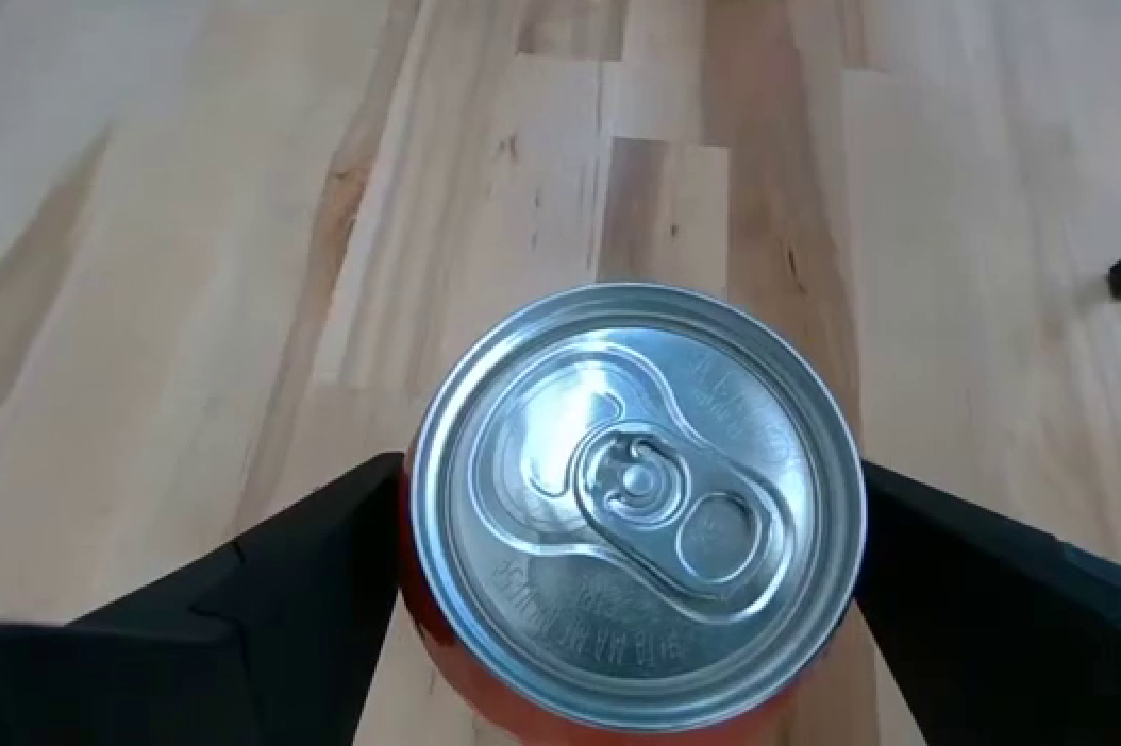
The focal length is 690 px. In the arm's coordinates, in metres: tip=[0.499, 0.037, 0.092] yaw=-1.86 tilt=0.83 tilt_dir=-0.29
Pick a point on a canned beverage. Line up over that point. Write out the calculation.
Canned beverage: pixel (634, 492)
Where the gripper would land: (635, 480)
Gap right in the picture ≈ -0.003 m
Gap up in the picture ≈ -0.009 m
Picture right, in the arm's axes = (cos(yaw), sin(yaw)) = (cos(-1.86), sin(-1.86)) = (-0.285, -0.958)
Picture up, in the arm's axes = (-sin(yaw), cos(yaw)) = (0.958, -0.285)
Move = gap right × picture right + gap up × picture up = -0.003 × (-0.285, -0.958) + (-0.009) × (0.958, -0.285) = (-0.008, 0.005) m
Goal = tip + move = (0.499, 0.037) + (-0.008, 0.005) = (0.491, 0.042) m
Length of the move = √((-0.008)² + 0.005²) = 0.009 m
Lined up before the move (within 0.02 m)? 0.009 < 0.02, so yes
